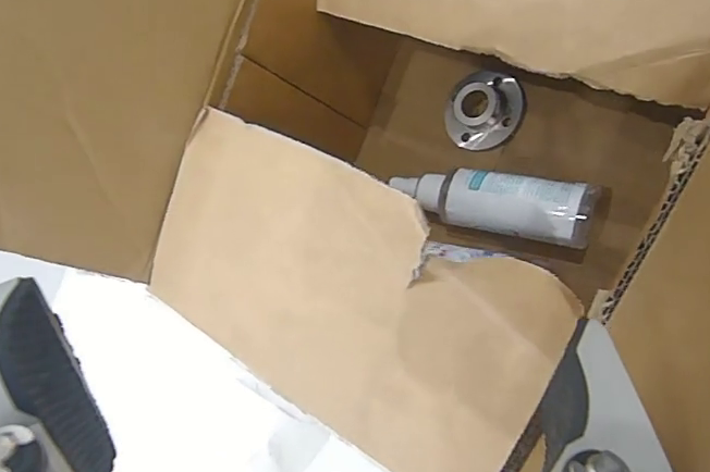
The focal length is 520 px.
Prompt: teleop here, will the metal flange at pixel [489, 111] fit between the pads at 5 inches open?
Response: yes

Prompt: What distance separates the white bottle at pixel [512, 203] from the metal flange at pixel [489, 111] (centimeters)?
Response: about 6.8 centimeters

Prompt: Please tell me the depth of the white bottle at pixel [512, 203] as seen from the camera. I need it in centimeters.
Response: about 32.2 centimeters

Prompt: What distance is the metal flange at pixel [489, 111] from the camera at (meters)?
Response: about 0.341 meters

